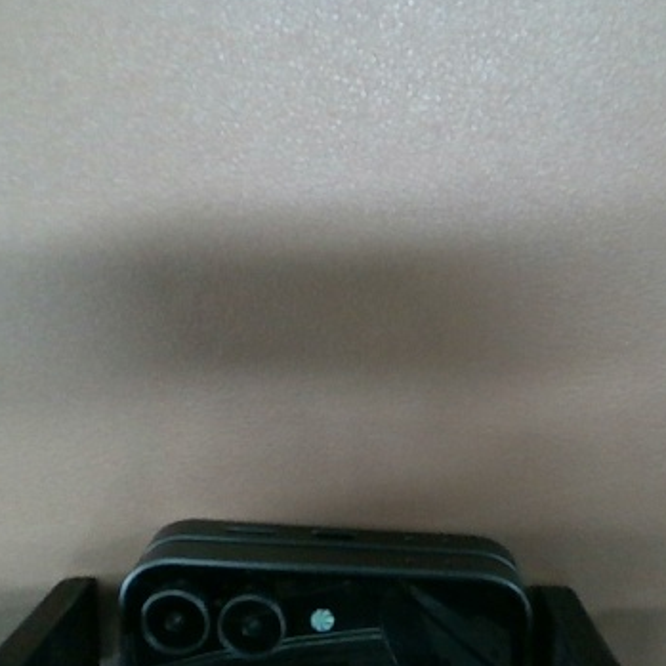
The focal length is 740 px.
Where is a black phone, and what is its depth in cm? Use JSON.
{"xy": [283, 645], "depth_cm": 12.6}
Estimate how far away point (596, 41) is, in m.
0.12
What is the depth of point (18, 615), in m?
0.14
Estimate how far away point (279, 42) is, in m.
0.12
